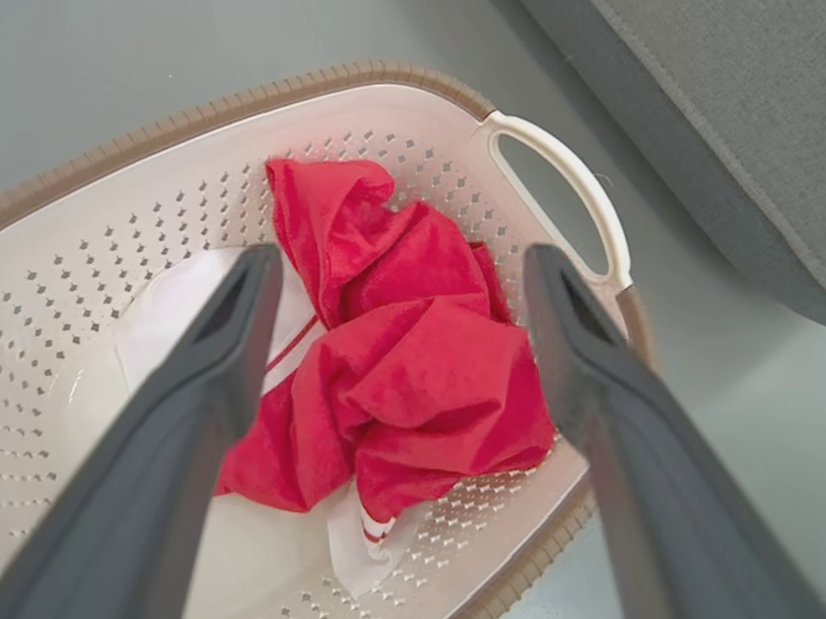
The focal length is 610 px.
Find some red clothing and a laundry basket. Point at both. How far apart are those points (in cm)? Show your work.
Red clothing: pixel (408, 408), depth ≈ 24.2 cm
Laundry basket: pixel (16, 290), depth ≈ 22.2 cm
Gap in the image plane ≈ 15.4 cm
Depth gap = 24.2 - 22.2 = 2.0 cm
Straight-line distance = √(gap in the image plane² + depth gap²) = √(15.4² + 2.0²) = 15.5 cm
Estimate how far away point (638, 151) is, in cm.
47.8
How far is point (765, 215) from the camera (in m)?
0.356
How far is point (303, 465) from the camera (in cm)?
27.8
